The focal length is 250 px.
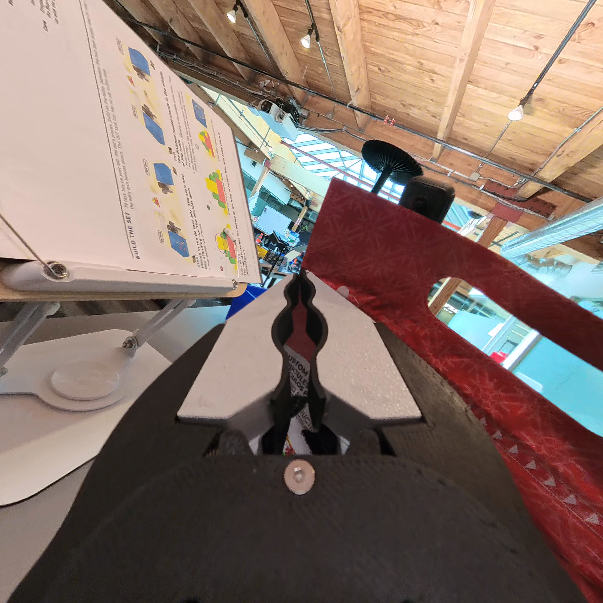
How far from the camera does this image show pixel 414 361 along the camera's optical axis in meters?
0.079

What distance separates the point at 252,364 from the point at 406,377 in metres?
0.046

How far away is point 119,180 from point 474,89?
378.1 cm

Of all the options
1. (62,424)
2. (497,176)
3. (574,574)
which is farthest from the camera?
(497,176)

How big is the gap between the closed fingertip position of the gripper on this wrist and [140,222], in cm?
18.2

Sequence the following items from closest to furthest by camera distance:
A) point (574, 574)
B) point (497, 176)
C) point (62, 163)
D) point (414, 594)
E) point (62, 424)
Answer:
point (414, 594) → point (574, 574) → point (62, 163) → point (62, 424) → point (497, 176)

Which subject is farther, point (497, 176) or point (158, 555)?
point (497, 176)

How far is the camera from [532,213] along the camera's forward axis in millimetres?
3340

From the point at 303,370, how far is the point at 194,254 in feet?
0.697

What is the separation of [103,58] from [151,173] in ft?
0.343

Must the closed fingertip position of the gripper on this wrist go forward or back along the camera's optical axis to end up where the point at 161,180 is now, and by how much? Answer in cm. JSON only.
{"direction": "forward", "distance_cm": 12.2}

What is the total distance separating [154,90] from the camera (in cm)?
29.4

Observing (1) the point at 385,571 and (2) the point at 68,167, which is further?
(2) the point at 68,167

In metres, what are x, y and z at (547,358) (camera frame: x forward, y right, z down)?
(3.115, 3.025, 0.702)

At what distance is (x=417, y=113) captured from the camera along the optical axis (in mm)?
3465

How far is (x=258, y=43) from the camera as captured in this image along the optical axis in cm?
398.2

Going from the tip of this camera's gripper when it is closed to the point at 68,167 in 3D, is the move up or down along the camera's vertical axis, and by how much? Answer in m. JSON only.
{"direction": "up", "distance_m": 0.085}

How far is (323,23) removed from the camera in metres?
2.954

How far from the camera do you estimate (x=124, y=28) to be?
272 millimetres

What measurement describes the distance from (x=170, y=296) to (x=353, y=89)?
4142mm

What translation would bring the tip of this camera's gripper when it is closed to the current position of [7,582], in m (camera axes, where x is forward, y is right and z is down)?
(0.006, -0.183, 0.190)

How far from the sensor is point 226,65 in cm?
479.7

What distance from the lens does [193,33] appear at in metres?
4.668

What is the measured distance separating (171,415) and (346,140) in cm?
507.6

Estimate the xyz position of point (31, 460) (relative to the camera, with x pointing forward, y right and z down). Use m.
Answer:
(0.211, -0.225, 0.132)

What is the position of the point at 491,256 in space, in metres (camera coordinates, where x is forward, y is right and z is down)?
(0.119, 0.090, -0.021)
